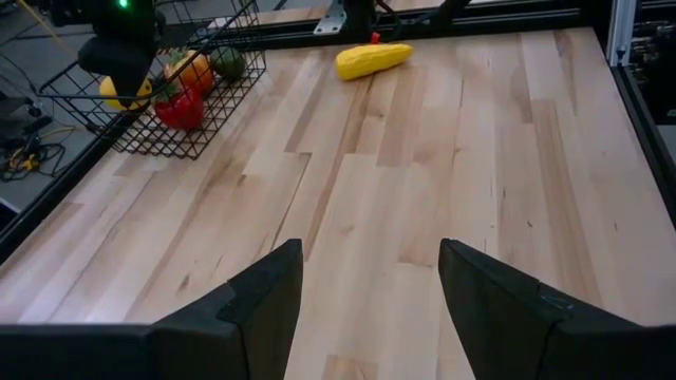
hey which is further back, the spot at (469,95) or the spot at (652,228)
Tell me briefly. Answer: Farther: the spot at (469,95)
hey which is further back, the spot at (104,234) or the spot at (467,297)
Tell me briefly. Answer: Farther: the spot at (104,234)
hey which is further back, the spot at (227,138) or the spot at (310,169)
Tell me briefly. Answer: Farther: the spot at (227,138)
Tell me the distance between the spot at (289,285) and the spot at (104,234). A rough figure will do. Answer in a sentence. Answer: I get 45 cm.
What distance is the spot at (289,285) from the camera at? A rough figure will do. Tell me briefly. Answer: About 9 cm.
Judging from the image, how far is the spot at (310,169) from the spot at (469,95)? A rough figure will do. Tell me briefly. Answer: Just about 24 cm.
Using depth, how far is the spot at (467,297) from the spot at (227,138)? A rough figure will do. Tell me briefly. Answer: 48 cm
